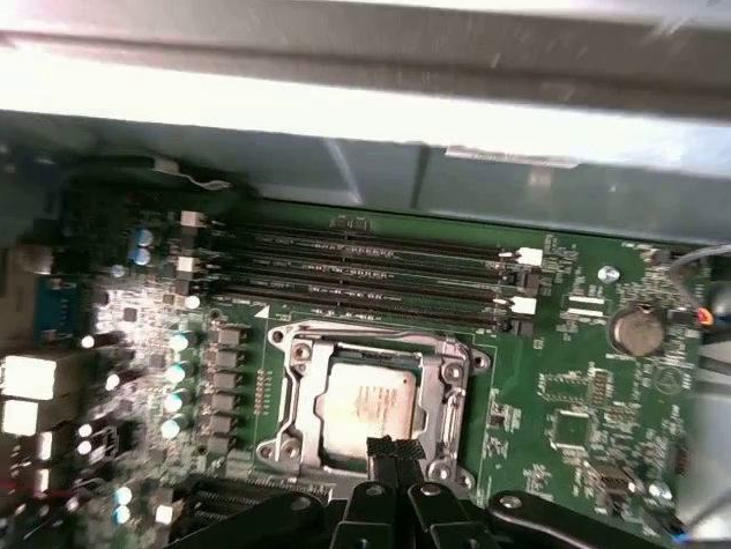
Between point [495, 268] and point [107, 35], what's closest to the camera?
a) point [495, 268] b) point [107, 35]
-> b
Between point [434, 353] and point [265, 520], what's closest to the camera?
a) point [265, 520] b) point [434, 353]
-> a
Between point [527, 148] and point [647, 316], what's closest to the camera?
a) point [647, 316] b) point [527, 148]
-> b
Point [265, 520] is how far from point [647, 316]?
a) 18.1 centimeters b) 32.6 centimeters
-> a
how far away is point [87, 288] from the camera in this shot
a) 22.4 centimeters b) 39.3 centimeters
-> a
